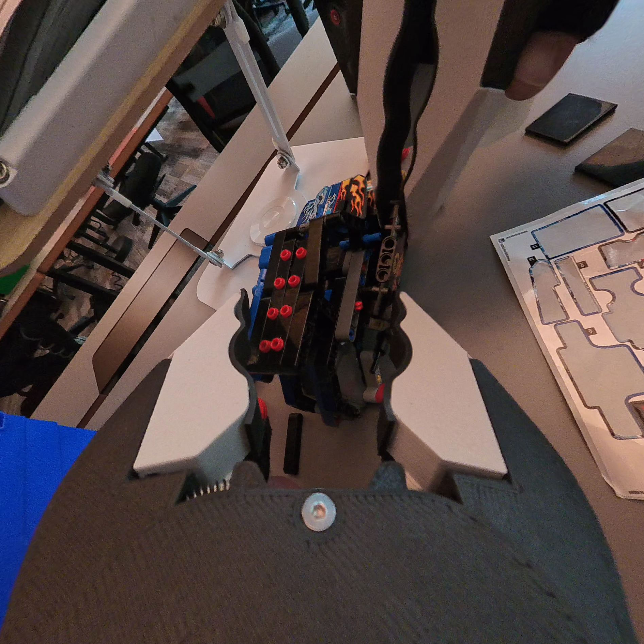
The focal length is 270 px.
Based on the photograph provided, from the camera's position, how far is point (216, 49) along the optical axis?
2.779 feet

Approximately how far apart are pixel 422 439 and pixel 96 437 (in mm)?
78

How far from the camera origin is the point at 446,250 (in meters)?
0.192

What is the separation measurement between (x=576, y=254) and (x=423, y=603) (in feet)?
0.600

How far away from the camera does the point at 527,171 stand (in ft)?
0.602

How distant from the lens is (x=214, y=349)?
0.306 ft

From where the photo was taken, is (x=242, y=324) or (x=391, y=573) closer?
(x=391, y=573)

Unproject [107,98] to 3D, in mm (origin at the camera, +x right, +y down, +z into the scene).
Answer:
(-115, -120, 147)

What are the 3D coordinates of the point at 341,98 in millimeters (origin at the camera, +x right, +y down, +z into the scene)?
(25, -276, 339)

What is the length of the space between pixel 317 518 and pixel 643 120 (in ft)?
0.869

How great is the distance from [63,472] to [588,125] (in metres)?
0.476

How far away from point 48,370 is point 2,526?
6.547ft

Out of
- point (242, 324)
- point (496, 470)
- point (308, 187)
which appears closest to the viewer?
point (496, 470)

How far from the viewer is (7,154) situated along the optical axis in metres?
0.130

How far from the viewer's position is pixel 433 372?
0.276ft

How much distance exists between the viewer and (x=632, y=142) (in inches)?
6.14

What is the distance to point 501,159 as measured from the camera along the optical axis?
7.73 inches

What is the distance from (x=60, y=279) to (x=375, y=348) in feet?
6.455

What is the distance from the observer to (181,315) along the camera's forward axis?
0.341 meters

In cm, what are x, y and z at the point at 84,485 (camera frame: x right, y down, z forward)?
(-4.9, 3.4, 5.7)

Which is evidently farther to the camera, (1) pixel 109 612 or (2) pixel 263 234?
(2) pixel 263 234

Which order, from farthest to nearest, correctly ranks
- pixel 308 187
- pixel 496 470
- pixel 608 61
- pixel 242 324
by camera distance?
1. pixel 308 187
2. pixel 608 61
3. pixel 242 324
4. pixel 496 470

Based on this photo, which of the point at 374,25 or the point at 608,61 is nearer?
the point at 374,25
